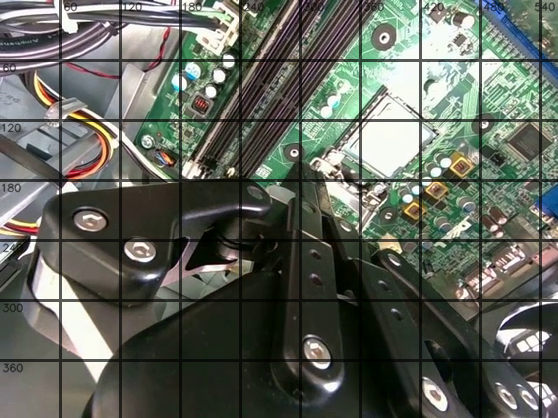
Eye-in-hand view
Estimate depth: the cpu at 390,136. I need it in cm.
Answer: 19.0
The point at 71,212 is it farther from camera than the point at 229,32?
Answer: no
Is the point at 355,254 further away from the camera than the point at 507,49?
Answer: no
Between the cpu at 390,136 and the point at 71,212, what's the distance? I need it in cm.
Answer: 16.4
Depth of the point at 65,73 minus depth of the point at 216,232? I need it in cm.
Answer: 8.4
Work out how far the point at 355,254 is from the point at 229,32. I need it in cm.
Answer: 11.0
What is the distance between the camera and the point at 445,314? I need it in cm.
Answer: 10.2
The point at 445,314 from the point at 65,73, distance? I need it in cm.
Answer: 22.3
